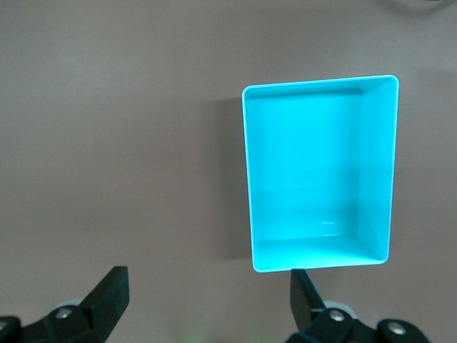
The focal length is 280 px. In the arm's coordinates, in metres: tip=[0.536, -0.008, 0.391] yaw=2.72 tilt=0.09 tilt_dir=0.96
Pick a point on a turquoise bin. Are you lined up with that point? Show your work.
Turquoise bin: at (319, 137)
Going straight down, the gripper lands at: (226, 162)
Offset right in the image: about 0.184 m
Offset up in the image: about 0.050 m
Image right, in the arm's axes = (cos(yaw), sin(yaw)) = (cos(2.72), sin(2.72)) = (-0.912, 0.409)
Image up, in the arm's axes = (-sin(yaw), cos(yaw)) = (-0.409, -0.912)
Move = offset right * image right + offset up * image up = 0.184 * (-0.912, 0.409) + 0.050 * (-0.409, -0.912) = (-0.188, 0.030) m
Goal = tip + move = (0.536, -0.008) + (-0.188, 0.030) = (0.348, 0.022) m
Distance to move = sqrt((-0.188)^2 + 0.030^2) = 0.190 m
Lined up (within 0.02 m)? 0.190 >= 0.02, so no
